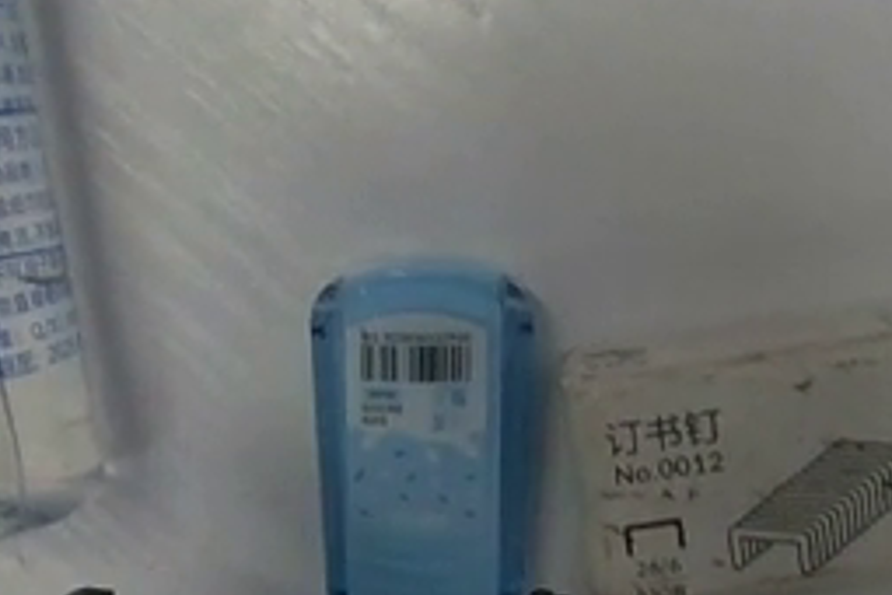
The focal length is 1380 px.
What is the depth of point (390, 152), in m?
0.168
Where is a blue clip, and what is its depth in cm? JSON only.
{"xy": [428, 386], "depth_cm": 16.2}
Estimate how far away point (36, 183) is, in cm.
15.7
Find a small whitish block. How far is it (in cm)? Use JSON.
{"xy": [823, 449], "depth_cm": 15.7}
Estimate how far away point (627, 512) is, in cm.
16.1
